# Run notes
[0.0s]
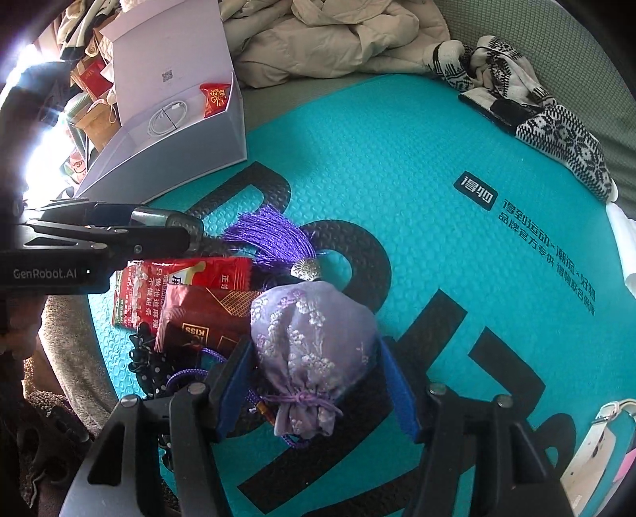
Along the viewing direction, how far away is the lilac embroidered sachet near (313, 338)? around 107 millimetres
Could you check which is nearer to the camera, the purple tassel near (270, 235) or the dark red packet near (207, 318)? the dark red packet
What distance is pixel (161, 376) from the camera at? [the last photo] around 114 millimetres
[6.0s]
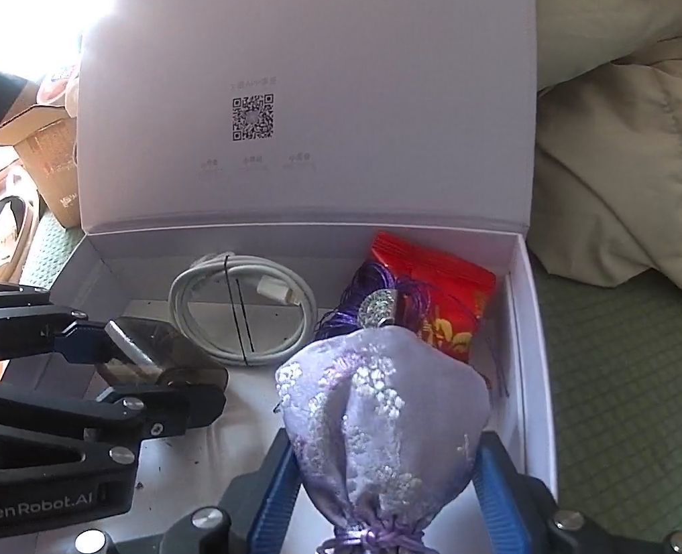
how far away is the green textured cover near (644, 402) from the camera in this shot around 152 millimetres
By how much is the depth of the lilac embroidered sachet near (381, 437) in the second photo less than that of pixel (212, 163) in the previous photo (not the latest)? 120 millimetres
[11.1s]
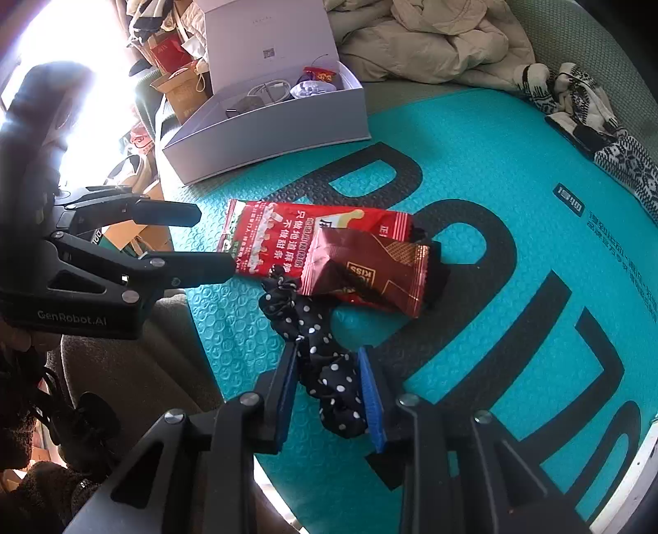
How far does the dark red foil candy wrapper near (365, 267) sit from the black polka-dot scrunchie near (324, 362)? around 52 millimetres
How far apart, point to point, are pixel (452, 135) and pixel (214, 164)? around 273 millimetres
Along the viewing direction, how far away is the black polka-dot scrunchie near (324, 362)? around 117 millimetres
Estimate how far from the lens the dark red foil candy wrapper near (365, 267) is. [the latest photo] around 131 millimetres
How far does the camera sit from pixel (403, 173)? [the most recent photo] around 202 millimetres
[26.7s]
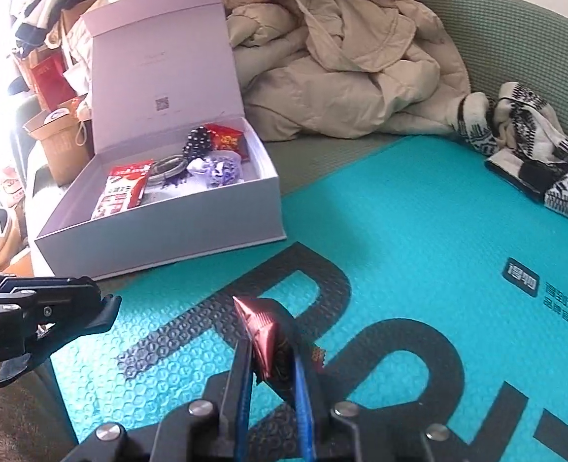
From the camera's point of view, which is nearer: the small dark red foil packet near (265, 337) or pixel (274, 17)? the small dark red foil packet near (265, 337)
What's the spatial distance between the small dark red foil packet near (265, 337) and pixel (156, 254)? around 180 millimetres
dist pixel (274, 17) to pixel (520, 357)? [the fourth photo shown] around 552 millimetres
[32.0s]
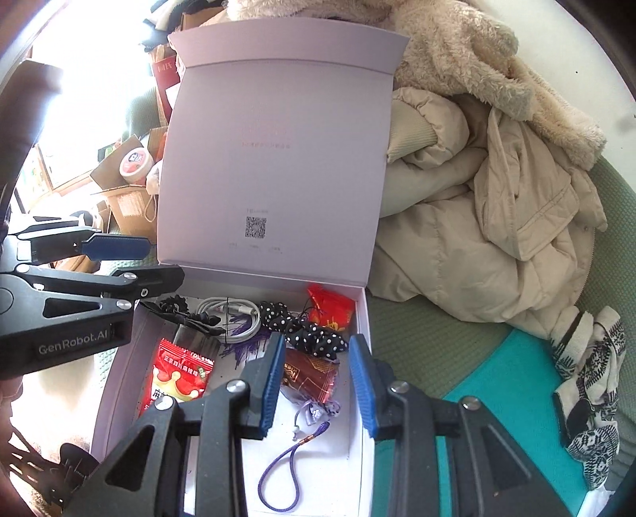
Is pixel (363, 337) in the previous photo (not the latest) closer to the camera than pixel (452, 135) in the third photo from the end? yes
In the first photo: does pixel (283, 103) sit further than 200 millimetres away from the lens yes
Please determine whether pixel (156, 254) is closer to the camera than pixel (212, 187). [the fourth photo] yes
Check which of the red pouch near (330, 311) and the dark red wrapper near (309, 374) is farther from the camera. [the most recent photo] the red pouch
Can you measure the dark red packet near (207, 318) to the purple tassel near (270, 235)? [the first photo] around 76 millimetres
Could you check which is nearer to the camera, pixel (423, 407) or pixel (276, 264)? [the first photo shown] pixel (423, 407)
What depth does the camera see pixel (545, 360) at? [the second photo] around 116 millimetres
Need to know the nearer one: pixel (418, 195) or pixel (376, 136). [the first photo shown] pixel (418, 195)
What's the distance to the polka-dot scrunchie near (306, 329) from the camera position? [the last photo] around 219 millimetres
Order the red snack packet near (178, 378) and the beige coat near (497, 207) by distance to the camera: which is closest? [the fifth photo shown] the red snack packet
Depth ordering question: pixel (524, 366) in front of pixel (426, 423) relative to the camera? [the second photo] no
